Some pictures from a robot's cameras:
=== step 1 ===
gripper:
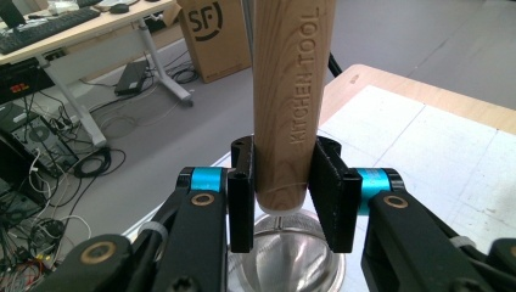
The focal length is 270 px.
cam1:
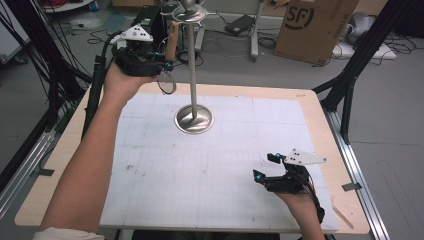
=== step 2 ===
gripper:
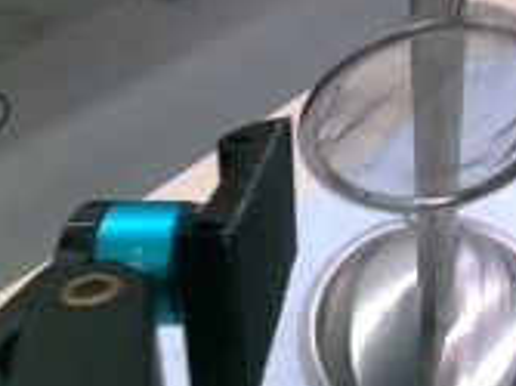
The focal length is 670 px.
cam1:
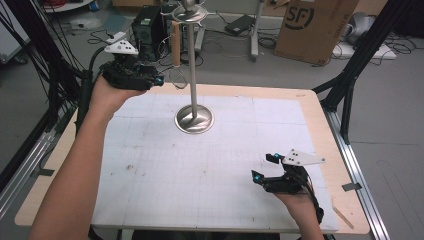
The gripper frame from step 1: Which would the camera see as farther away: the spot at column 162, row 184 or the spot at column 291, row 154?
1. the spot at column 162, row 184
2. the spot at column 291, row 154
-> 1
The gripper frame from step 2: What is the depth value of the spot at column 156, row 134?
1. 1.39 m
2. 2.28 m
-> 1
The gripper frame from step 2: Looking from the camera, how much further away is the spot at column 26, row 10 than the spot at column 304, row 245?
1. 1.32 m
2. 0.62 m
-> 1
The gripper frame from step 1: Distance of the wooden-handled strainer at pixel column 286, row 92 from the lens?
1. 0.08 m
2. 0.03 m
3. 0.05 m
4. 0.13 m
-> 1
